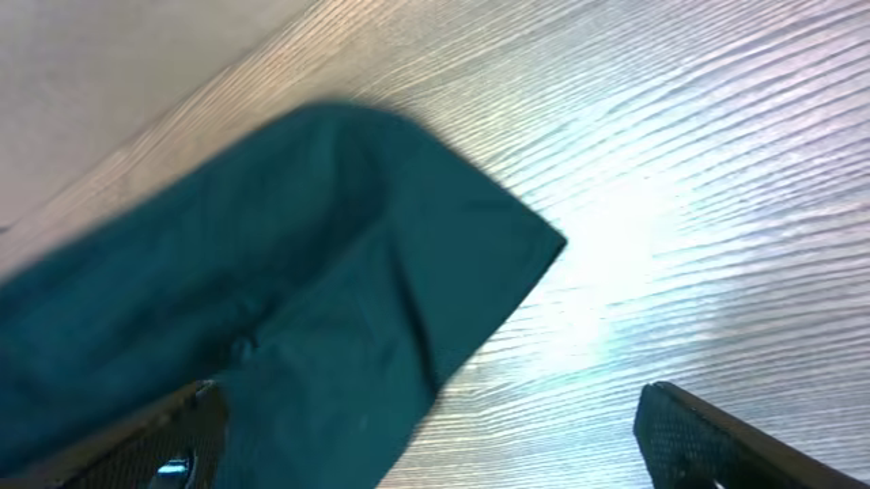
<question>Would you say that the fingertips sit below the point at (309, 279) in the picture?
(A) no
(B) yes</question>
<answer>(B)</answer>
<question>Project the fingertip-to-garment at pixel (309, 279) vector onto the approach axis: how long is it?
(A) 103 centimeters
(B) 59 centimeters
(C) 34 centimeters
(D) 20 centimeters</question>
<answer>(C)</answer>
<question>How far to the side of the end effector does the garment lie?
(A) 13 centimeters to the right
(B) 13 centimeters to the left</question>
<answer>(B)</answer>
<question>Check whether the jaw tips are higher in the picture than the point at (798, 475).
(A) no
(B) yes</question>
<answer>(B)</answer>
